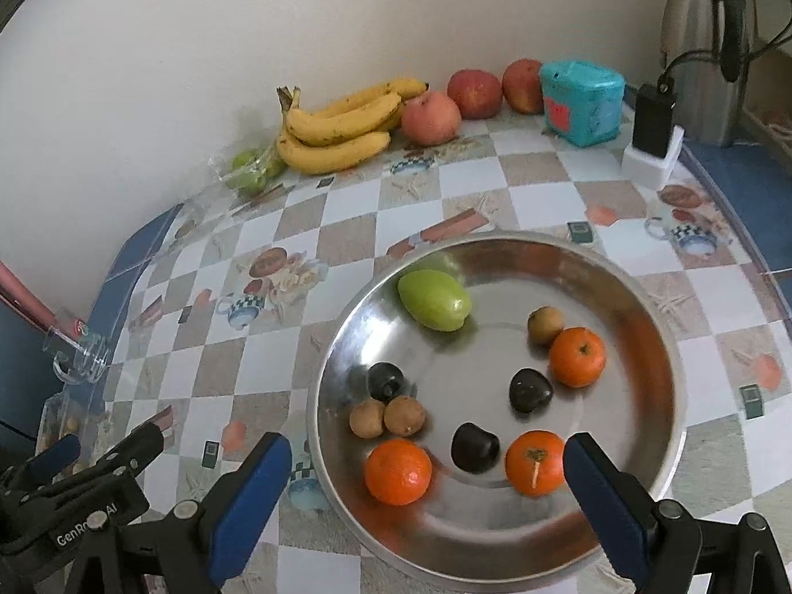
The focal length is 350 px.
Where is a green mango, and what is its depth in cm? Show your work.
Pixel: (434, 298)
Endpoints: (408, 273), (461, 326)
Apparent span = sqrt((461 - 408)**2 + (326 - 273)**2) = 75 px
Physical span ~ 5.4 cm
Depth = focal length * physical span / apparent span = 350 * 5.4 / 75 = 25.2 cm
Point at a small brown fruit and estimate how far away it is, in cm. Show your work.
Pixel: (405, 416)
Endpoints: (389, 431), (418, 402)
Apparent span = sqrt((418 - 389)**2 + (431 - 402)**2) = 41 px
Physical span ~ 2.6 cm
Depth = focal length * physical span / apparent span = 350 * 2.6 / 41 = 22.2 cm
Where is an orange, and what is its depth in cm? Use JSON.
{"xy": [399, 468], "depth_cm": 18.6}
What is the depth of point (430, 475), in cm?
19.6
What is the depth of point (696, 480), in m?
0.159
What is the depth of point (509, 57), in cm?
38.0
